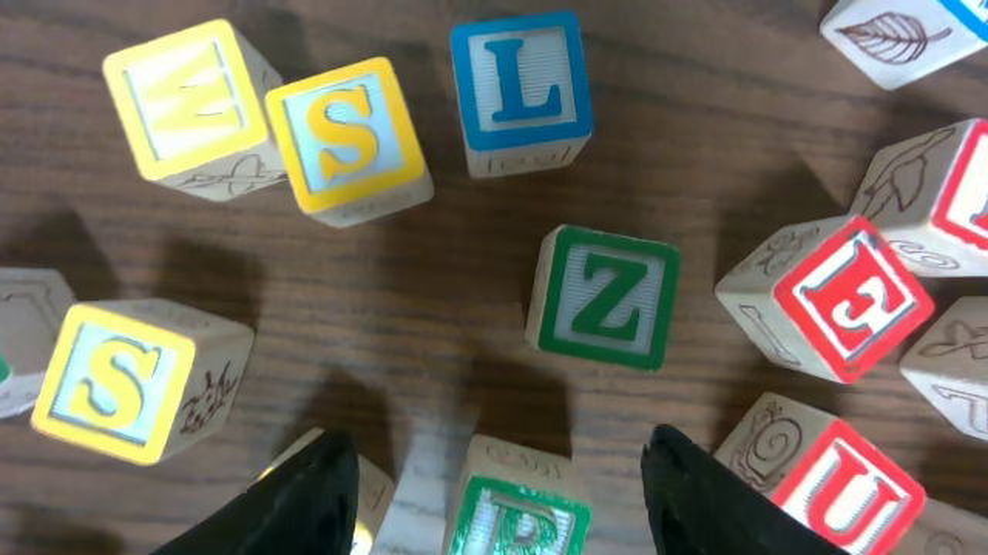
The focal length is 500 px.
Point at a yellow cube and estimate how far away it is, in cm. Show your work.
Position in the image: (341, 121)
Edge pixels: (285, 166), (411, 125)
Size in the image = √((411 − 285)² + (166 − 125)²) = 133 px
Real size ≈ 3.0 cm
Distance = focal length × real size ÷ size in the image = 500 × 3.0 ÷ 133 = 11.3 cm
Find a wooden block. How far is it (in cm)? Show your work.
Position in the image: (190, 79)
Edge pixels: (129, 141), (264, 93)
Size in the image = √((264 − 129)² + (141 − 93)²) = 143 px
Real size ≈ 3.2 cm
Distance = focal length × real size ÷ size in the image = 500 × 3.2 ÷ 143 = 11.2 cm
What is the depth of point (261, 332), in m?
0.142
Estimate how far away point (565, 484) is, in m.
0.121
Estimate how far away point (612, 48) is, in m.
0.147
